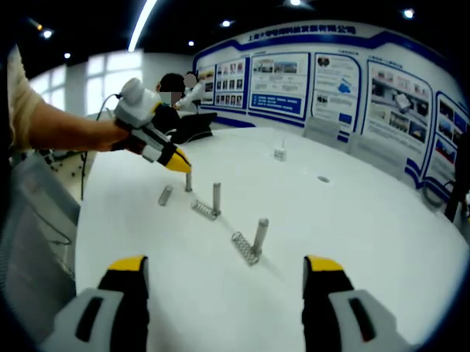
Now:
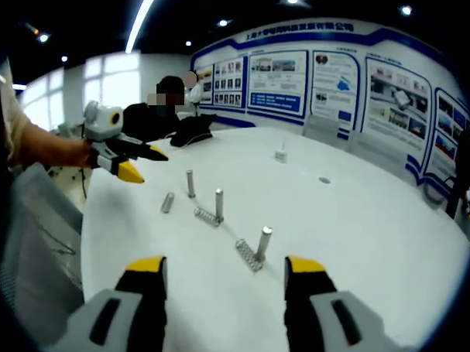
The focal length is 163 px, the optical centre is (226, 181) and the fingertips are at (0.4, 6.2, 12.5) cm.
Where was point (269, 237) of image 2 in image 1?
[266, 229]
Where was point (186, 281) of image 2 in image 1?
[180, 274]
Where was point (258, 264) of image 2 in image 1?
[254, 257]
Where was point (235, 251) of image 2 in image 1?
[230, 244]
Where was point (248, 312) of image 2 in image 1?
[242, 306]
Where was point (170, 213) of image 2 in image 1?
[167, 206]
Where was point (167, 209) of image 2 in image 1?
[164, 201]
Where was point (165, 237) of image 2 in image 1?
[161, 229]
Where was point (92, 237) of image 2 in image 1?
[88, 228]
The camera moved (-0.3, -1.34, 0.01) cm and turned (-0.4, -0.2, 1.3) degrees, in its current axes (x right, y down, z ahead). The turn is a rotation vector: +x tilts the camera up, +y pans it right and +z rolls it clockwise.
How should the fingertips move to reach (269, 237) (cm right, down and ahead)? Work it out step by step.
Match in image 1: (266, 229)
Lens distortion: too large to triangulate
Depth ≈ 17.9 cm
Right of the camera ≈ 5.1 cm
Down from the camera ≈ 6.5 cm
From the fingertips = (right, down, depth) - fingertips = (5.1, 6.5, 17.9) - (0.4, 6.2, 12.5) = (4.7, 0.3, 5.4) cm
Between the fingers? no
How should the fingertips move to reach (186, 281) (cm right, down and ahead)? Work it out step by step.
Match in image 1: (180, 274)
Lens distortion: too large to triangulate
Depth ≈ 16.8 cm
Right of the camera ≈ -4.8 cm
Down from the camera ≈ 12.2 cm
From the fingertips = (right, down, depth) - fingertips = (-4.8, 12.2, 16.8) - (0.4, 6.2, 12.5) = (-5.2, 6.0, 4.3) cm
Between the fingers? no
